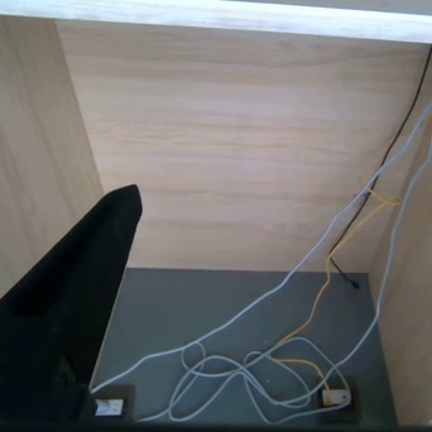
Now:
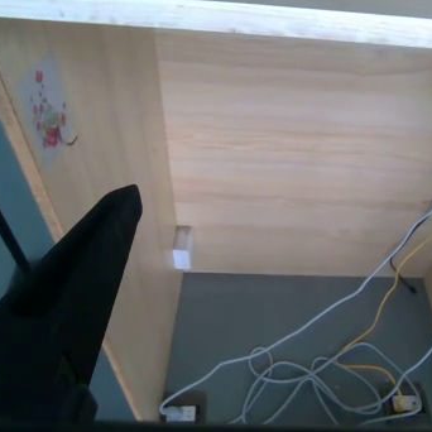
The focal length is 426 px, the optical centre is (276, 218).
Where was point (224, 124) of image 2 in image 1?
[140, 117]
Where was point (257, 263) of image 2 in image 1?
[197, 258]
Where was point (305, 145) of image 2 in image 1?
[224, 139]
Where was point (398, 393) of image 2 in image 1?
[325, 386]
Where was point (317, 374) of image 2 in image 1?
[248, 368]
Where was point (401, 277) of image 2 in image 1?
[341, 272]
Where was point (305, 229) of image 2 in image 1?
[239, 223]
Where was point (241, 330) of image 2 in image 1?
[177, 323]
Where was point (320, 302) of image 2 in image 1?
[259, 297]
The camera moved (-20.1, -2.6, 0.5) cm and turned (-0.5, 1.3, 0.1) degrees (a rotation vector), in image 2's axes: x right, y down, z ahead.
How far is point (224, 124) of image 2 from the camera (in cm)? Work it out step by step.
Match in image 1: (140, 117)
Lens distortion: small
Without the rotation = (140, 117) rotated by (0.5, -1.3, -0.1) degrees = (129, 113)
Disparity in x = 129 - 224 = -95 px
Pixels from centre = 129 - 276 = -147 px
Depth = (focal length * move right - pixels from centre * move ahead) / disparity = (426 * (-20.1) - (-147) * 0.5) / (-95) = (-8562.6 - (-73.5)) / (-95) = -8489.1 / (-95) = 89.4 cm
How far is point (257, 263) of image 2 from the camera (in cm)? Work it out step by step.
Match in image 1: (197, 258)
Lens distortion: small
Without the rotation = (197, 258) rotated by (0.5, -1.3, -0.1) degrees = (187, 255)
Disparity in x = 187 - 257 = -70 px
Pixels from centre = 187 - 276 = -89 px
Depth = (focal length * move right - pixels from centre * move ahead) / disparity = (426 * (-20.1) - (-89) * 0.5) / (-70) = (-8562.6 - (-44.5)) / (-70) = -8518.1 / (-70) = 121.7 cm
